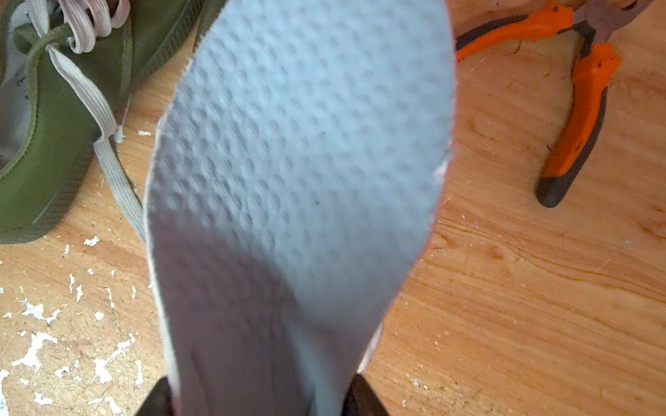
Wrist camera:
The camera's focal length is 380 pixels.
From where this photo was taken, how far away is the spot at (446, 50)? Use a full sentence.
The picture puts the spot at (446, 50) at a depth of 8.7 centimeters.
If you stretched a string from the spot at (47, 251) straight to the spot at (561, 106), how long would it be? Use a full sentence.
A string stretched from the spot at (47, 251) to the spot at (561, 106) would measure 38.3 centimeters.
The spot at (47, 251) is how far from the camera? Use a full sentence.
Seen from the camera, the spot at (47, 251) lies at a depth of 25.6 centimeters.
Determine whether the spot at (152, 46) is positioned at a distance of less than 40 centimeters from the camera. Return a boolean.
true
